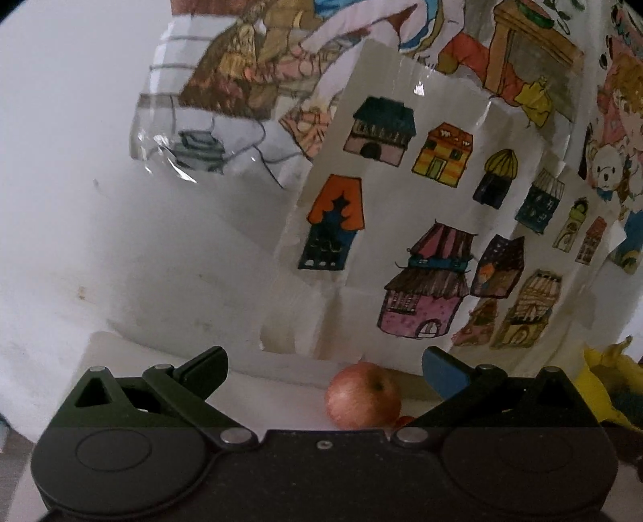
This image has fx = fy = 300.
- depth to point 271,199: 0.217 metres
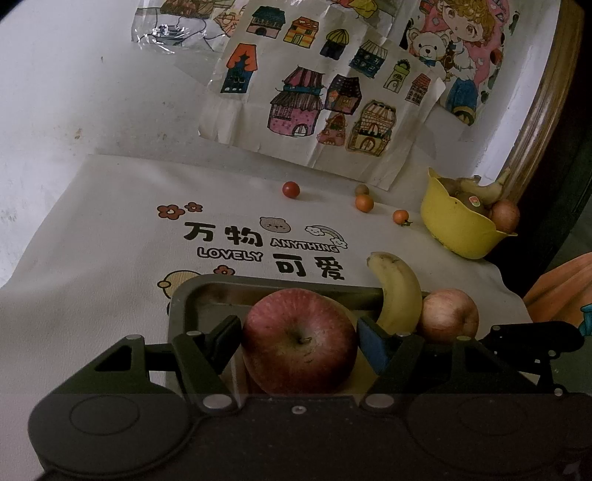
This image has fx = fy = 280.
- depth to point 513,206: 0.376 metres
